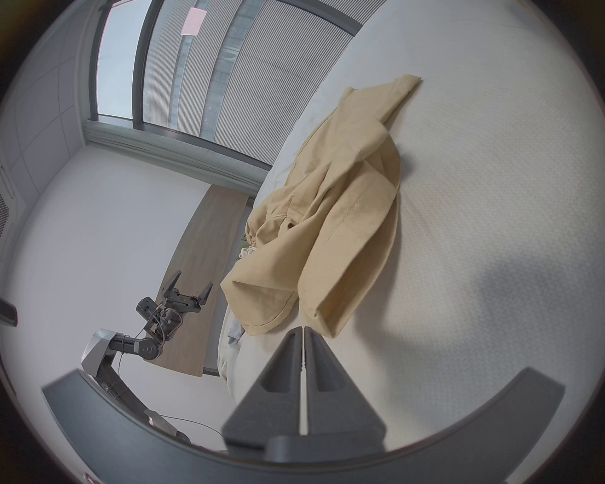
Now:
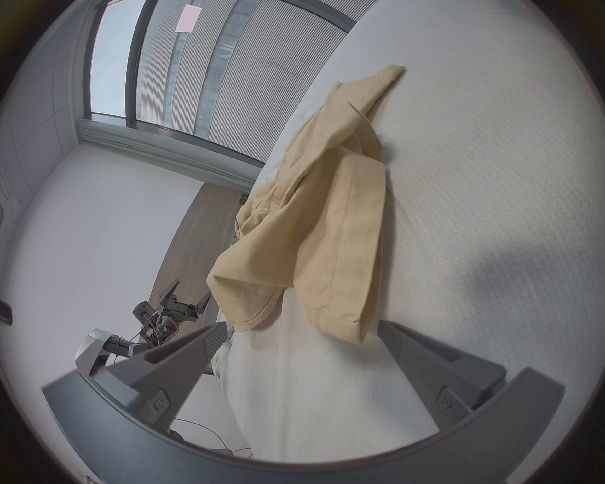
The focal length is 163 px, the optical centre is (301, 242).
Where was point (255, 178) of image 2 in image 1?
[261, 180]
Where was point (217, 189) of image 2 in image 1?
[224, 191]
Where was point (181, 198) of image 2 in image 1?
[188, 200]
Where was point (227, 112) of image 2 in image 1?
[234, 115]
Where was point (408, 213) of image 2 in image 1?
[430, 225]
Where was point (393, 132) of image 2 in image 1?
[412, 144]
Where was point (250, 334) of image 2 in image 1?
[263, 337]
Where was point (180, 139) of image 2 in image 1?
[187, 141]
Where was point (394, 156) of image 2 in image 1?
[414, 168]
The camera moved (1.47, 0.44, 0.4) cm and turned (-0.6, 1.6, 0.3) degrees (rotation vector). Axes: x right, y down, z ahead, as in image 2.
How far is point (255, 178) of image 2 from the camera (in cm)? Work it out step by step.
Match in image 1: (261, 180)
Lens distortion: small
Without the rotation = (261, 180) rotated by (0.6, -1.6, -0.3) degrees = (256, 178)
Disparity in x = 256 - 255 = 1 px, too small to triangulate
Depth ≈ 145.3 cm
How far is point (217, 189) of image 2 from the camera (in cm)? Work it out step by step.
Match in image 1: (224, 191)
Lens distortion: too large to triangulate
Depth ≈ 141.1 cm
